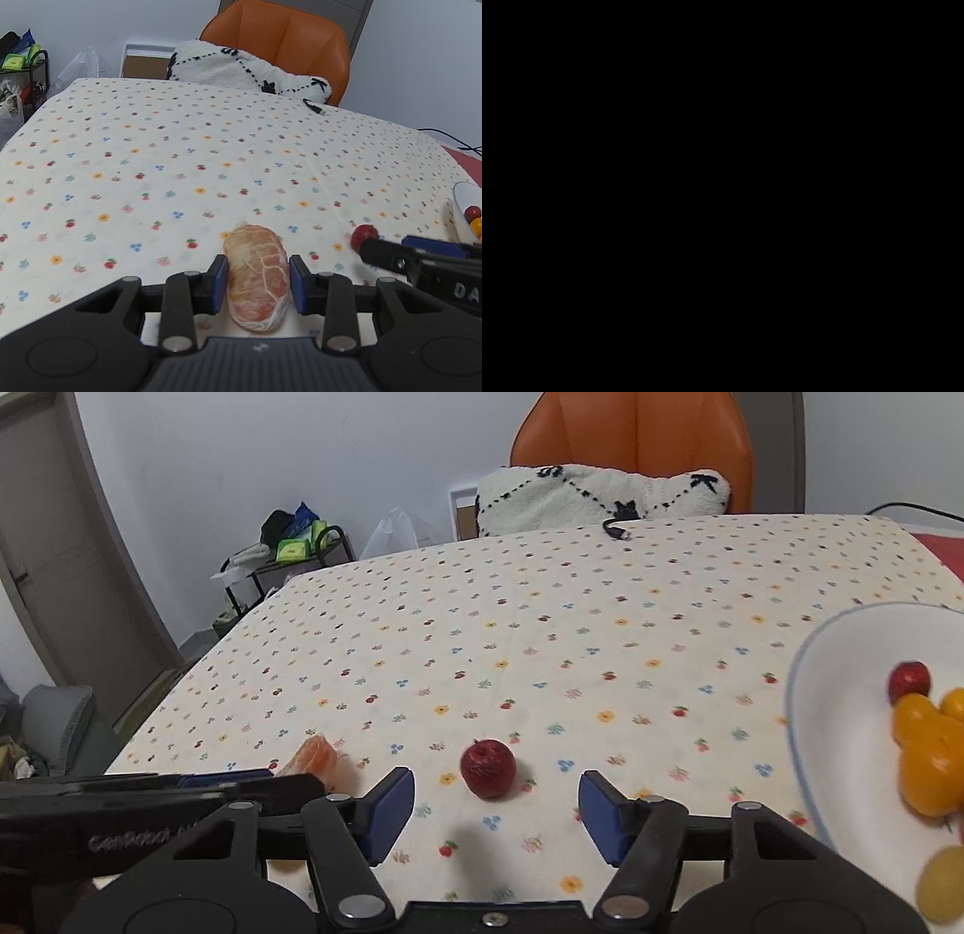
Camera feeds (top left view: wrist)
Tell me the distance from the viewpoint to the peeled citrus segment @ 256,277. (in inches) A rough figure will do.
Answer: About 5 in.
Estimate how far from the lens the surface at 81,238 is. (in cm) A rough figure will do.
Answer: About 16 cm.
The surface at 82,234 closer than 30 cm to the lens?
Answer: Yes.
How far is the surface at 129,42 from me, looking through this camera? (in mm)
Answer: About 1311 mm.
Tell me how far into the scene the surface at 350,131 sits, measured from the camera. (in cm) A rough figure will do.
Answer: About 40 cm.
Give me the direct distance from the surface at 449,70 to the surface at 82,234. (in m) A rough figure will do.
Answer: About 1.32 m.
